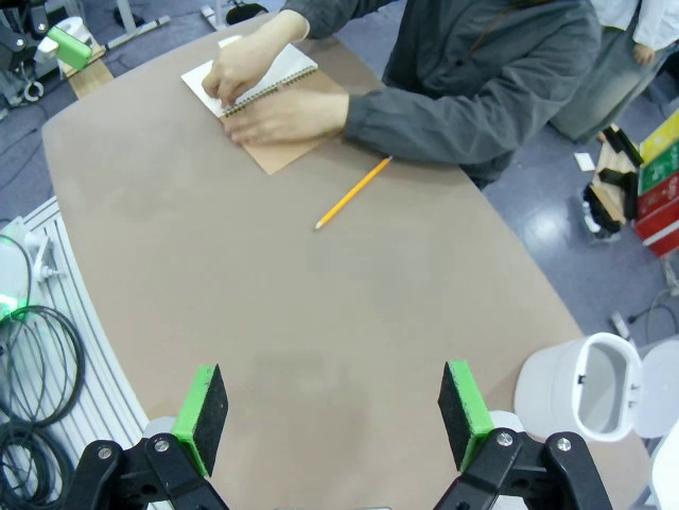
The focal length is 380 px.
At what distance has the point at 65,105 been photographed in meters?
1.555

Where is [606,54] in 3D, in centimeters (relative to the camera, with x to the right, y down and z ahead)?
(123.5, -96.2, 128.4)

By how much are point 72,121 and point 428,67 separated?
666 mm

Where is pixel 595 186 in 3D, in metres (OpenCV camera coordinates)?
(1.308, -0.390, 1.637)

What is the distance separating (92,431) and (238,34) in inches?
31.24

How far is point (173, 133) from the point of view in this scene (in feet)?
1.865

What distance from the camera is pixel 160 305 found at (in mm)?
478

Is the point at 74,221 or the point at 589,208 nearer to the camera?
the point at 74,221

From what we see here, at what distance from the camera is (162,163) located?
548mm

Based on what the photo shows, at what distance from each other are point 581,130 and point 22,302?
2472 millimetres

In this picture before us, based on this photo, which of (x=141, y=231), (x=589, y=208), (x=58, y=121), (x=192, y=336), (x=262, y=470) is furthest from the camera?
(x=589, y=208)

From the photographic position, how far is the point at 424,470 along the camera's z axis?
0.444 metres

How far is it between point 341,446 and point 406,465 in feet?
0.296

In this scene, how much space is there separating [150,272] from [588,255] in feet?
6.297

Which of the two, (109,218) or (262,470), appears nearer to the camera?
(262,470)

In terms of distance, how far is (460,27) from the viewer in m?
0.520

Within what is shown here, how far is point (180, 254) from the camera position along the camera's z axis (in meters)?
0.504

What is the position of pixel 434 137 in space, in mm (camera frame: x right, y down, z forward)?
(138, -182, 529)

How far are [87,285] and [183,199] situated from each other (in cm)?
19.1

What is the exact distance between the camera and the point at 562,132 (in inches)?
74.94

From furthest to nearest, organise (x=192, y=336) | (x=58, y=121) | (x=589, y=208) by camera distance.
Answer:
1. (x=589, y=208)
2. (x=58, y=121)
3. (x=192, y=336)

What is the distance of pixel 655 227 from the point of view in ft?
5.333
